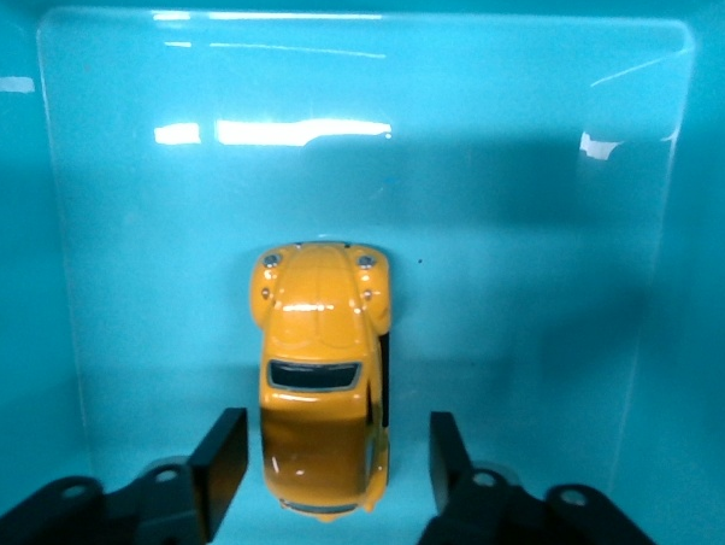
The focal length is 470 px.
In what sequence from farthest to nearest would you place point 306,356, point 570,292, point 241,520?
point 241,520, point 570,292, point 306,356

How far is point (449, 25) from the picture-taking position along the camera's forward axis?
151 mm

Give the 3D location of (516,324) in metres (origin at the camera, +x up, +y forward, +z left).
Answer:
(-0.020, 0.174, -0.058)

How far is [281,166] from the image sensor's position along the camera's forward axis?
0.544ft

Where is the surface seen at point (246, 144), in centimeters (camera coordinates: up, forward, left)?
(4.5, 16.4, 4.1)

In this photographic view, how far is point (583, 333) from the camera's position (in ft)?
0.569

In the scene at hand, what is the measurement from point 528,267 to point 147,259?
5.57 inches

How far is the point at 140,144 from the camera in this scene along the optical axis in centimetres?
16.6

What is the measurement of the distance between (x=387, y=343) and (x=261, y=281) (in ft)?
0.170

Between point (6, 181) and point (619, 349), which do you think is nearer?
point (6, 181)

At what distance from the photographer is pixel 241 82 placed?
16.0 centimetres

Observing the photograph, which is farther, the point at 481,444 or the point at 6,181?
the point at 481,444

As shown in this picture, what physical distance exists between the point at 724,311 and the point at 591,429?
7.1 centimetres

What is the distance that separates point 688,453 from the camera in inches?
5.86

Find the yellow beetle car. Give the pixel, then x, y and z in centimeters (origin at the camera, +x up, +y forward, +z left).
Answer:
(324, 382), at (-3.4, 14.4, 1.2)

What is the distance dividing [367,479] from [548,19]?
0.527ft

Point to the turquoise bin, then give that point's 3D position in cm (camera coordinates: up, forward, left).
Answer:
[520,220], at (1.9, 16.5, -5.6)

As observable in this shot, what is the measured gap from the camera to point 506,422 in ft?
0.604

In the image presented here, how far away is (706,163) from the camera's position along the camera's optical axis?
0.143 m
